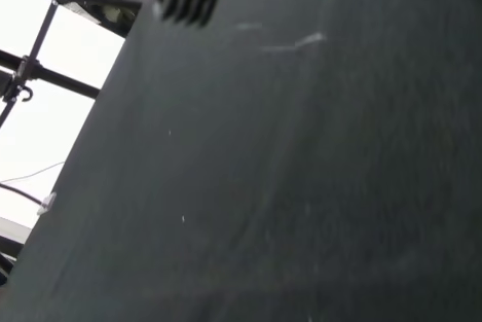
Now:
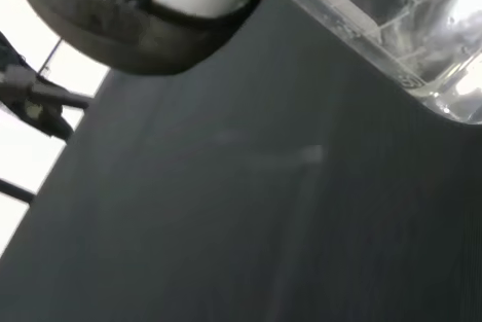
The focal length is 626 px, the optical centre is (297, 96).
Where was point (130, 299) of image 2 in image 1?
[164, 183]
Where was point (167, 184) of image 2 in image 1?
[198, 76]
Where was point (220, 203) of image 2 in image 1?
[238, 91]
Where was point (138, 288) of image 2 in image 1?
[170, 172]
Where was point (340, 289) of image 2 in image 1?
[327, 165]
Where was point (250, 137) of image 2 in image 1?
[266, 25]
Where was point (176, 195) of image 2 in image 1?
[204, 86]
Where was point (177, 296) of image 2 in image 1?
[199, 178]
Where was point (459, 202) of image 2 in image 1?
[436, 74]
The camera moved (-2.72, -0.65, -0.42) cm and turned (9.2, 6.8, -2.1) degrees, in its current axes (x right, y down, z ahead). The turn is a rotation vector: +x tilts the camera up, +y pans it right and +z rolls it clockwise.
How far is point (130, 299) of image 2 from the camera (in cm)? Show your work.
Same point in image 1: (164, 183)
Lens distortion: small
Corrected for the turn = (164, 183) rotated by (-9.2, -6.8, 2.1) degrees = (72, 287)
Parallax in x = 72 − 130 = -58 px
Pixels from centre = 72 − 297 = -225 px
Depth = (focal length × move right − pixels from centre × move ahead) / parallax = (626 × (-2.72) − (-225) × (-0.42)) / (-58) = (-1702.72 − 94.5) / (-58) = -1797.22 / (-58) = 31.0 cm
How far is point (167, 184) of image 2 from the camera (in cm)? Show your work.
Same point in image 1: (198, 76)
Lens distortion: small
Corrected for the turn = (198, 76) rotated by (-9.2, -6.8, 2.1) degrees = (118, 173)
Parallax in x = 118 − 167 = -49 px
Pixels from centre = 118 − 297 = -179 px
Depth = (focal length × move right − pixels from centre × move ahead) / parallax = (626 × (-2.72) − (-179) × (-0.42)) / (-49) = (-1702.72 − 75.18) / (-49) = -1777.9 / (-49) = 36.3 cm
